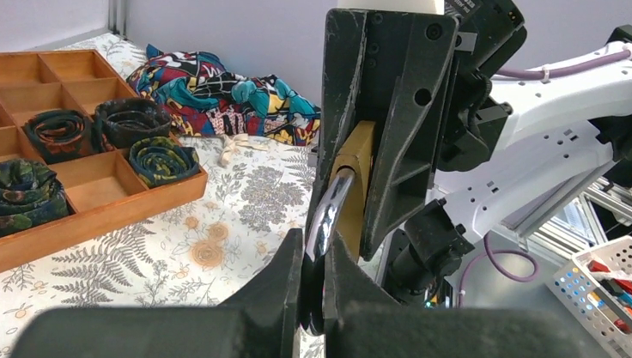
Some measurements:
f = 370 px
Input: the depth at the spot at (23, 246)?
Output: Somewhere near 385 mm.
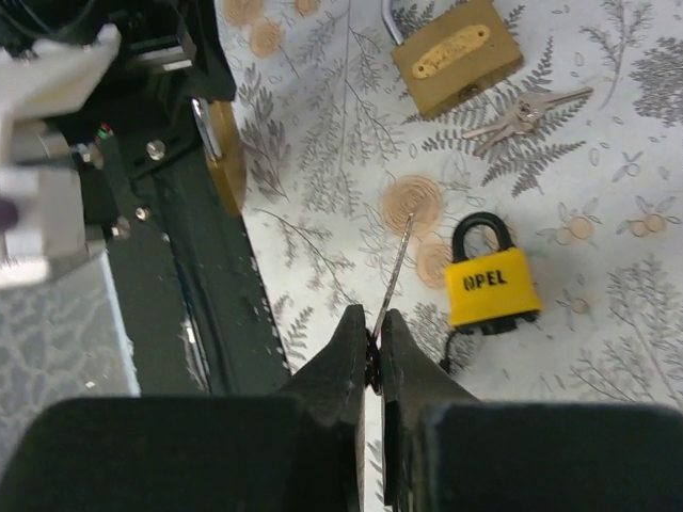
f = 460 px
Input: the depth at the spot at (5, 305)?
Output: Somewhere near 416 mm.
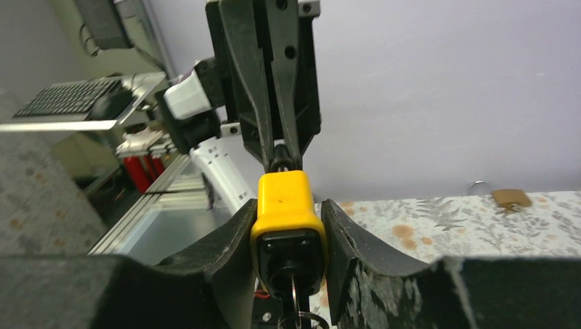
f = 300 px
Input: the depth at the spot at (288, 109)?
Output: Somewhere near 168 mm.
